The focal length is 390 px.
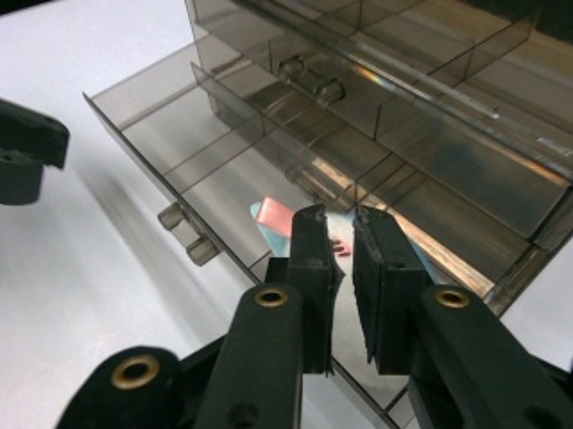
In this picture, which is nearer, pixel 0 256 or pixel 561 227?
pixel 561 227

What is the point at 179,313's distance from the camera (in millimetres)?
199

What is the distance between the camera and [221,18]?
8.49 inches

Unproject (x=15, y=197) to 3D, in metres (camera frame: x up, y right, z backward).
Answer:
(0.007, -0.112, -0.165)

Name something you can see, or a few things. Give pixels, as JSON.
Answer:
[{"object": "packet", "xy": [274, 218]}]

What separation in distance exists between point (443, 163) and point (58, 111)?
0.988 feet

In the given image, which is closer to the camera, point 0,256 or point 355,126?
point 355,126

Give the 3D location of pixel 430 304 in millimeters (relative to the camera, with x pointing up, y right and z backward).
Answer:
(-16, 25, -66)

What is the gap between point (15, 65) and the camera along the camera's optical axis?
363 millimetres

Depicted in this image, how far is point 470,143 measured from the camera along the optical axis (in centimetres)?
12.7

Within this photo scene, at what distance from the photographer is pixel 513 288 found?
143 millimetres

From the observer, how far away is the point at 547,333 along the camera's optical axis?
17.8 centimetres

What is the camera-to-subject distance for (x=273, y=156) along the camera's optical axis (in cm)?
25.3

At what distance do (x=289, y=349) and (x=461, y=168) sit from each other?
4.18 inches

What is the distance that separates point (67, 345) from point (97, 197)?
0.320 ft

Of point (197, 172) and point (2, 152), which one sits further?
point (197, 172)

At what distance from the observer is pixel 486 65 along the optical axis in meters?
0.193

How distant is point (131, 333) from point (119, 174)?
11.7cm
